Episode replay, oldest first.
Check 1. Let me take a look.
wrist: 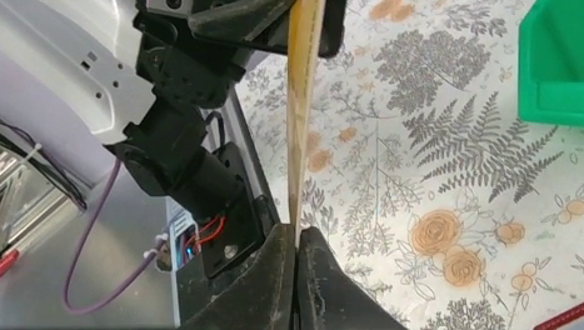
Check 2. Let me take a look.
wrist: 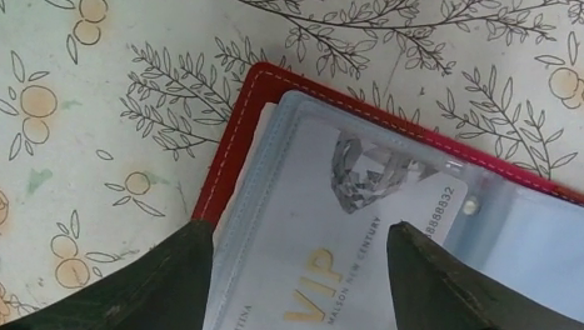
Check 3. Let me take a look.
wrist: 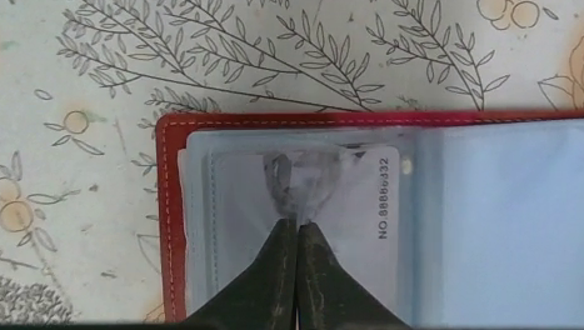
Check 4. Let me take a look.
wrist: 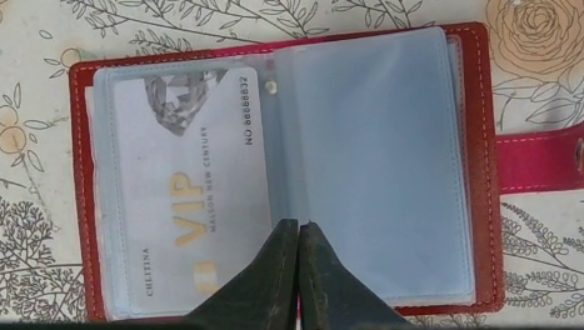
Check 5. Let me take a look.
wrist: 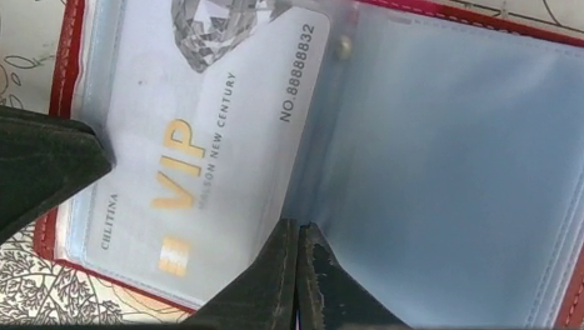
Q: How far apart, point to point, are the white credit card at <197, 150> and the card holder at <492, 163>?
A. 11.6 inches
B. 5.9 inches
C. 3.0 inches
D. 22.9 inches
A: C
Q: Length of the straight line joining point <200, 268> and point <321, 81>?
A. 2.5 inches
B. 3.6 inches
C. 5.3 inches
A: A
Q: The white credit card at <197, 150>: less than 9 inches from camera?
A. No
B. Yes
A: B
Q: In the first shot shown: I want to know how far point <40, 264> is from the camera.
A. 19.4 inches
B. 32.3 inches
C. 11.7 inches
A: B
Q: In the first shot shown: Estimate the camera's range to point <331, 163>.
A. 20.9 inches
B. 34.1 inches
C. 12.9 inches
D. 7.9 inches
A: A
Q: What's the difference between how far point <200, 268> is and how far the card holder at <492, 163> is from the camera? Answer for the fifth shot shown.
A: 1.0 inches
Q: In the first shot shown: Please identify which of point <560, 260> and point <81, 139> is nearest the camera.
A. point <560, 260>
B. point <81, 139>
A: A
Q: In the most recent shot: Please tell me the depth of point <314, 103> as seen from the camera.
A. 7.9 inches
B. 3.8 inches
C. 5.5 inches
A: C
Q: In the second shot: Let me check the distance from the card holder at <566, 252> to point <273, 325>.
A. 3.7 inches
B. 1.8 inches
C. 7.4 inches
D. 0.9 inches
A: A
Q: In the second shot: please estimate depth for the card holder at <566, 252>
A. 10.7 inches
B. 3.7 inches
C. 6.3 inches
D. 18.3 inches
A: C
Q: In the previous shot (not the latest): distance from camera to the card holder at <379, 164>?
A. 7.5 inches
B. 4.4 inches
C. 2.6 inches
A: A
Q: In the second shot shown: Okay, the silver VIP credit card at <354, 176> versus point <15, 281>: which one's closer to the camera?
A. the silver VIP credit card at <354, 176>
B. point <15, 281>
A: A
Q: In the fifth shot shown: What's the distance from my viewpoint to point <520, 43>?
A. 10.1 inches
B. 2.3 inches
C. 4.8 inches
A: C
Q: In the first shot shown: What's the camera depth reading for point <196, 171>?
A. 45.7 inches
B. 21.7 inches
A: B
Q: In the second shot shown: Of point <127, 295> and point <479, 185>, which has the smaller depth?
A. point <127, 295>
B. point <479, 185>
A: A
